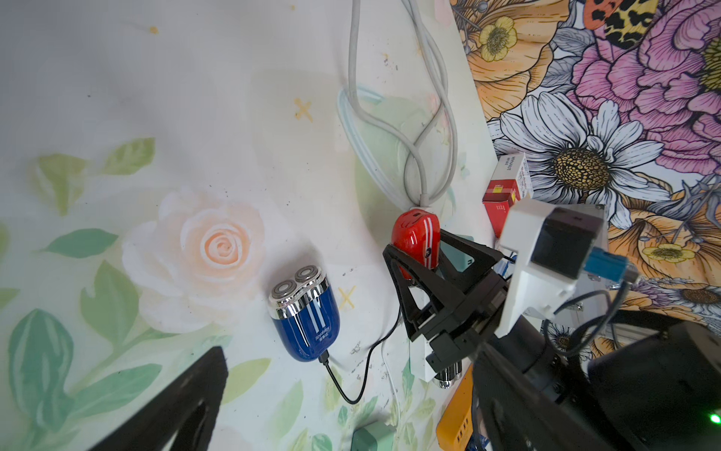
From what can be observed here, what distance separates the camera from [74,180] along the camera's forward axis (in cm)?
14.3

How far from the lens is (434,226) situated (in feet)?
0.81

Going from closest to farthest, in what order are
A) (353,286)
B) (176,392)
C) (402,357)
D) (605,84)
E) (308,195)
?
(176,392) → (308,195) → (353,286) → (402,357) → (605,84)

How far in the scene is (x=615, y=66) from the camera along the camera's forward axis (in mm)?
372

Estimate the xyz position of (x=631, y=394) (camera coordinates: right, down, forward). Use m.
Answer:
(0.168, 0.099, 0.152)

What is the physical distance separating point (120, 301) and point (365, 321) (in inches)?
8.72

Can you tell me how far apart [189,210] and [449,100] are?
390 mm

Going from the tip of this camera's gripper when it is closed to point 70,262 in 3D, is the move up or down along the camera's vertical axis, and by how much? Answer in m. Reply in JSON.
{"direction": "up", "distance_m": 0.027}

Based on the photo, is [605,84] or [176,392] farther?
[605,84]

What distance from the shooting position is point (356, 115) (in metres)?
0.28

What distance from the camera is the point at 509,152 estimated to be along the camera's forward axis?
555mm

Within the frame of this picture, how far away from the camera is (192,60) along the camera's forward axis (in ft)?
0.58

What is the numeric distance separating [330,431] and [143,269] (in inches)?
9.33

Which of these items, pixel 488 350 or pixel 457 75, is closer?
pixel 488 350

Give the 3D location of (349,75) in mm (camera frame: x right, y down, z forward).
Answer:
(-4, -142, 269)

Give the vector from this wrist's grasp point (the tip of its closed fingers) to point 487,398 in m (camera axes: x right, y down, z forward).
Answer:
(0.047, 0.008, -0.008)

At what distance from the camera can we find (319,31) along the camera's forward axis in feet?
0.80

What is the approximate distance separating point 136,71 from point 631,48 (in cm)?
57.5

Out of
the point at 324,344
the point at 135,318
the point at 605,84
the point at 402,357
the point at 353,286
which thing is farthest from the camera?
the point at 605,84

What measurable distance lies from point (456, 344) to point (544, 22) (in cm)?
46.1

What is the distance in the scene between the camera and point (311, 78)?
0.24 meters

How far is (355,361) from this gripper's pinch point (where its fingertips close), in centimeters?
21.9

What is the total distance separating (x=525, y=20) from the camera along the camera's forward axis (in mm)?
390

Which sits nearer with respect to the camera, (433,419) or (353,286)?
(353,286)

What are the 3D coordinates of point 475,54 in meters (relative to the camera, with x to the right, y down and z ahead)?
(0.225, -0.279, 0.459)

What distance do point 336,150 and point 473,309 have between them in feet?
0.60

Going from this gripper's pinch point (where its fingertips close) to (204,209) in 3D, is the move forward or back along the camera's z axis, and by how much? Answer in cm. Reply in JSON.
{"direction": "forward", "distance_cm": 9.0}
